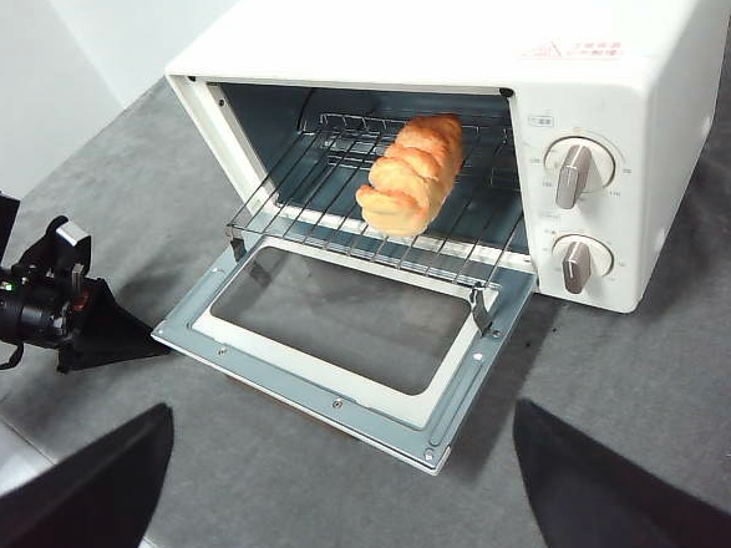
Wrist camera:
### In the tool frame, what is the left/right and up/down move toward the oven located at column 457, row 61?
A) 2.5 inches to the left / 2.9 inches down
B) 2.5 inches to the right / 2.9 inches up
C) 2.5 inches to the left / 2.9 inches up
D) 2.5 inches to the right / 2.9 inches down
B) 2.5 inches to the right / 2.9 inches up

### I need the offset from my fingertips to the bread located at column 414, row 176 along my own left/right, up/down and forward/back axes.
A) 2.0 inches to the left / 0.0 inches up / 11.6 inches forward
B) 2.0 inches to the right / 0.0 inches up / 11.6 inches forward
B) 2.0 inches to the right / 0.0 inches up / 11.6 inches forward

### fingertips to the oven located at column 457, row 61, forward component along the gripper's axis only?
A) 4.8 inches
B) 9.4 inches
B) 9.4 inches

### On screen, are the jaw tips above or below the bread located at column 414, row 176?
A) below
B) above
A) below

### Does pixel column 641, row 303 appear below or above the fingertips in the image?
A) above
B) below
A) above

